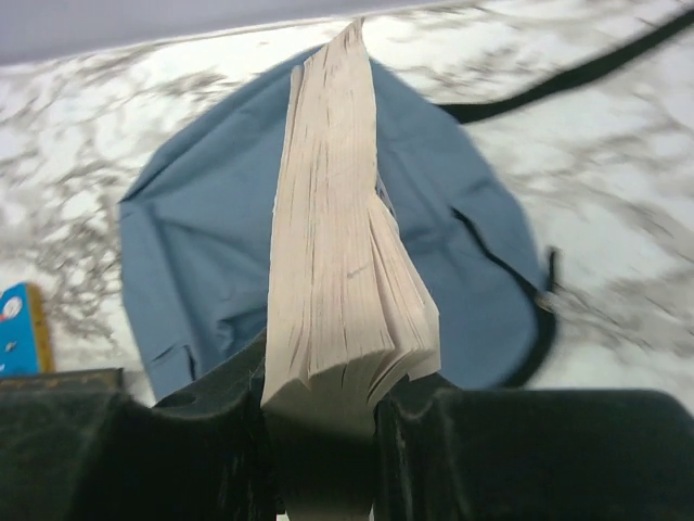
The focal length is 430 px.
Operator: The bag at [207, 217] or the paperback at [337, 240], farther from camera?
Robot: bag
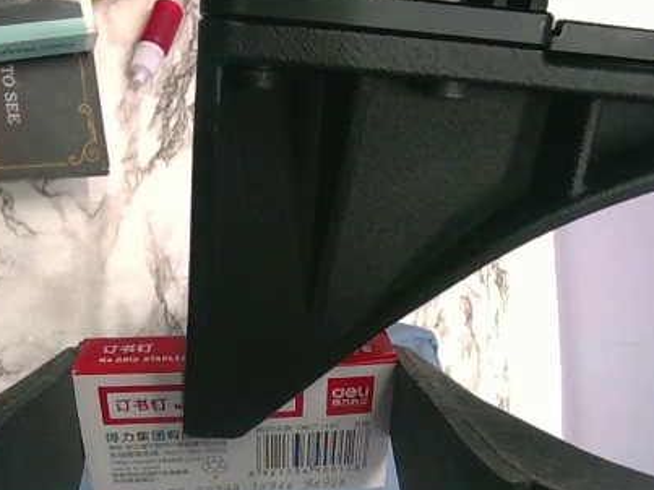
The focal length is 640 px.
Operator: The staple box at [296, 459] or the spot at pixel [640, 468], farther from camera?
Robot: spot at pixel [640, 468]
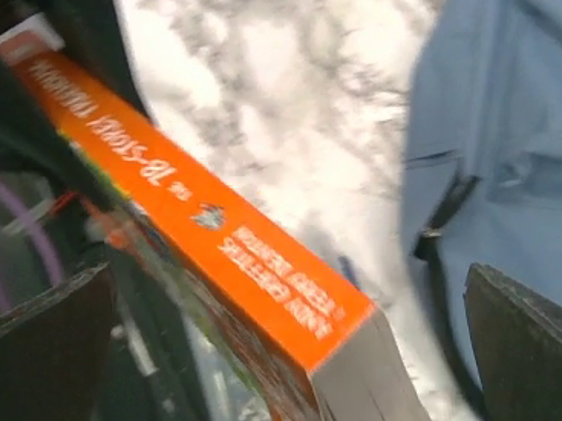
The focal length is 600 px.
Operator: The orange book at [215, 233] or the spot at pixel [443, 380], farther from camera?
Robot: spot at pixel [443, 380]
